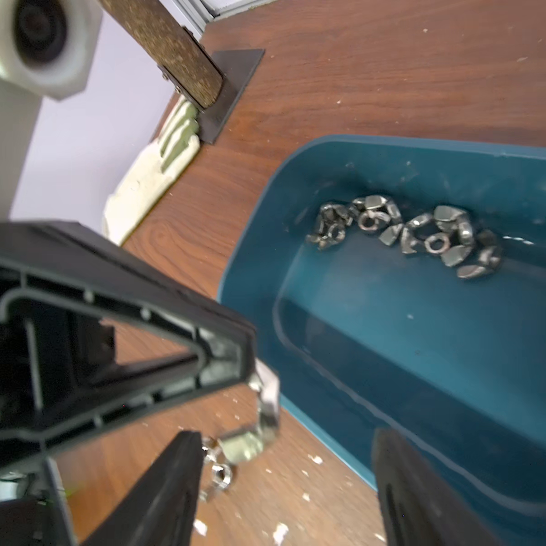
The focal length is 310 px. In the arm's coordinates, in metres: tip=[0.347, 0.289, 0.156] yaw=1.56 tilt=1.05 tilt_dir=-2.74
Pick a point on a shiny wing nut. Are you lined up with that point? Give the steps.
Shiny wing nut: pixel (389, 235)
Spot straight below the gripper: (358, 445)
Offset right in the picture ≈ 0.020 m
Offset up in the picture ≈ 0.131 m
Picture right, in the arm's axes = (cos(yaw), sin(yaw)) = (cos(1.56), sin(1.56)) = (0.011, 1.000)
Picture up, in the arm's axes = (-sin(yaw), cos(yaw)) = (-1.000, 0.011)
Move = offset right × picture right + offset up × picture up = 0.020 × (0.011, 1.000) + 0.131 × (-1.000, 0.011) = (-0.131, 0.021) m
New position = tip + move = (0.347, 0.289) + (-0.131, 0.021) = (0.216, 0.310) m
Distance to move = √((-0.131)² + 0.021²) = 0.133 m
Lined up (within 0.02 m)? 0.133 ≥ 0.02, so no
